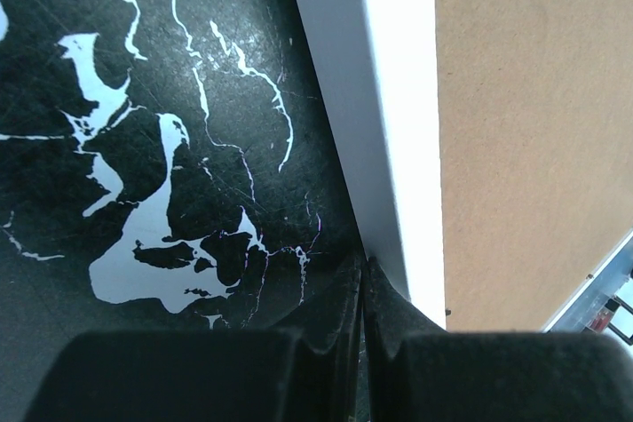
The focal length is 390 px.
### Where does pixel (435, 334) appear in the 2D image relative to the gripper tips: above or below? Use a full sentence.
Pixel (435, 334) appears below the gripper tips in the 2D image.

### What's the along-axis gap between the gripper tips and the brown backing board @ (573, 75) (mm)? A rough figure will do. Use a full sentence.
The brown backing board lies ahead of the gripper tips, along the gripper axis, by 68 mm.

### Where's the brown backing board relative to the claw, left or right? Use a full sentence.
Horizontally, the brown backing board is offset from the gripper to the right.

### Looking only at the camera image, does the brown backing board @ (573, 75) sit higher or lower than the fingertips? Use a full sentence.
The brown backing board @ (573, 75) is higher in the camera image.

